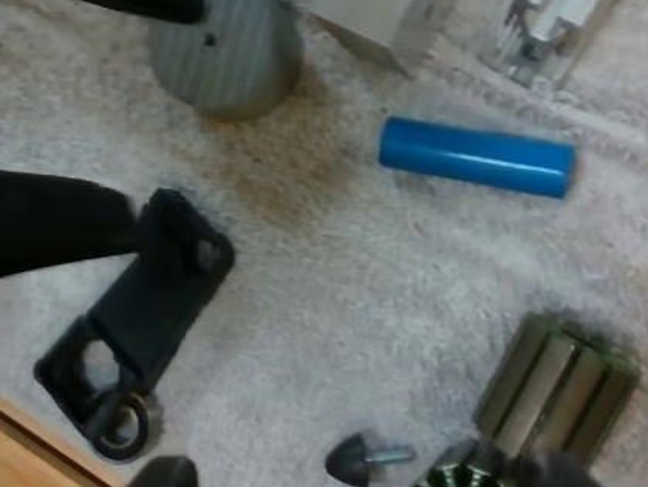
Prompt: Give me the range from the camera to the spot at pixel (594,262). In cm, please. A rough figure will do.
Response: ~32 cm.

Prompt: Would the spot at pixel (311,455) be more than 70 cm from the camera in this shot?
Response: No.

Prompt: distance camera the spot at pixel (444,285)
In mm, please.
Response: ~336 mm.

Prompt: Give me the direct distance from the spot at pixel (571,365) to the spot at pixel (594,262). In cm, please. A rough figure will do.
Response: ~5 cm.

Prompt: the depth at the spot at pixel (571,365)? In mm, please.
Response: ~287 mm.

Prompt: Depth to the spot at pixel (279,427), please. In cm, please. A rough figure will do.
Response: ~36 cm.

